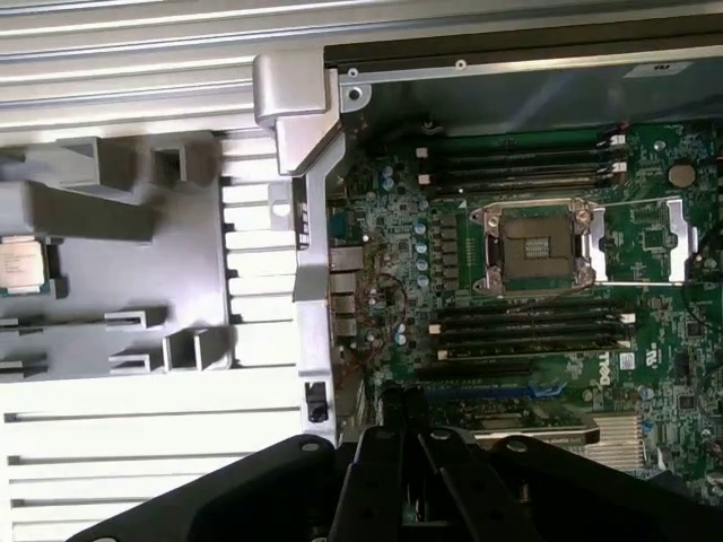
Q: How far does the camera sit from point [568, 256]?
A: 0.347m
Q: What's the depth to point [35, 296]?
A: 0.374m
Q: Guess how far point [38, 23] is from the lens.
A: 0.380m
